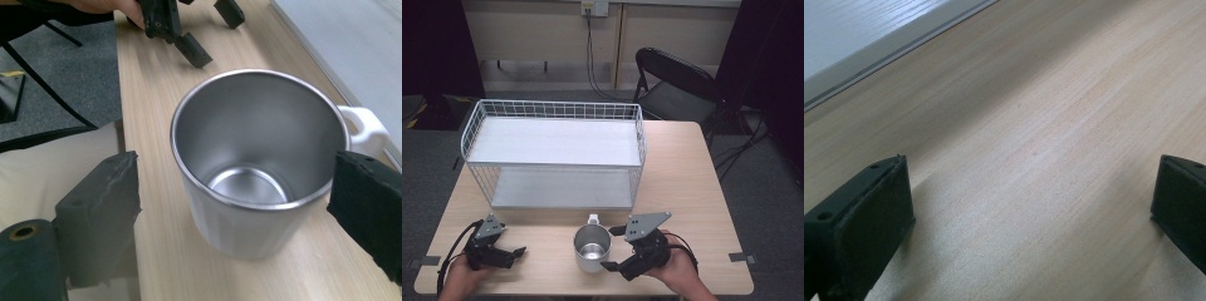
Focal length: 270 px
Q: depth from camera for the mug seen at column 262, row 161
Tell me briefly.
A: It's 21.4 centimeters away.
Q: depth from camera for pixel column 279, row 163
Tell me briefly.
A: It's 20.2 centimeters away.
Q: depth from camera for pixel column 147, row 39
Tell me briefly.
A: It's 35.6 centimeters away.
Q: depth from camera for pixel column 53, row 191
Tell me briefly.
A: It's 31.9 centimeters away.
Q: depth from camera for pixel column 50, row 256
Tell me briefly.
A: It's 5.5 centimeters away.
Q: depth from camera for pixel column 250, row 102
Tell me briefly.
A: It's 16.9 centimeters away.
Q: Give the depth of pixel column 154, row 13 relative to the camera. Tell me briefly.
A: Somewhere near 27.3 centimeters.
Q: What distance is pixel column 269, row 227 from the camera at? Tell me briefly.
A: The camera is 12.7 centimeters from pixel column 269, row 227.
